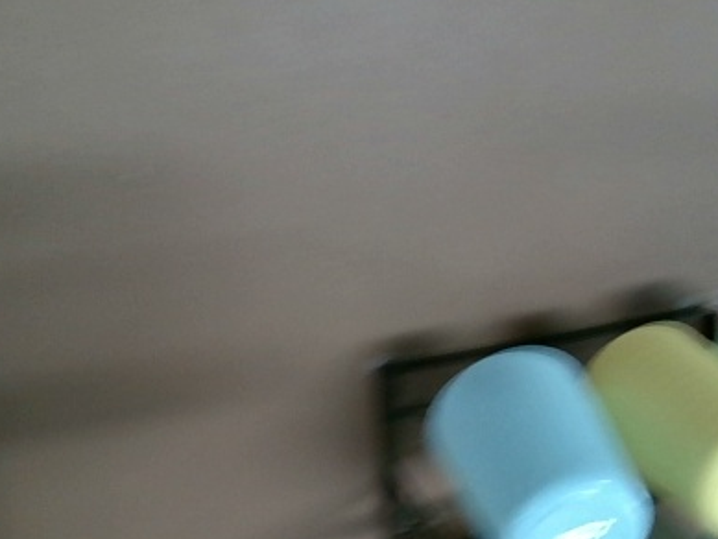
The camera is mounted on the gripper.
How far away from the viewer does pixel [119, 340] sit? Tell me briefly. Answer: The distance between the lens and pixel [119, 340] is 35.6cm.
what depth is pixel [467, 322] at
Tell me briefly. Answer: The range from the camera to pixel [467, 322] is 41.4cm.
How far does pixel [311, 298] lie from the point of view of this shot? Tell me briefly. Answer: Along the camera's viewing axis, pixel [311, 298] is 38.2cm out.
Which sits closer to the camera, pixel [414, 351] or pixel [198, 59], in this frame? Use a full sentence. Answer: Of pixel [198, 59] and pixel [414, 351], the one nearer the lens is pixel [198, 59].
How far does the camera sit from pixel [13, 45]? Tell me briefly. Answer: The depth of pixel [13, 45] is 31.6cm.
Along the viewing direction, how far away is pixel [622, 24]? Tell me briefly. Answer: The picture puts pixel [622, 24] at a depth of 40.3cm.
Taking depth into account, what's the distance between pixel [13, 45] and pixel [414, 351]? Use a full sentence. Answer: The direct distance between pixel [13, 45] and pixel [414, 351] works out to 25.0cm.
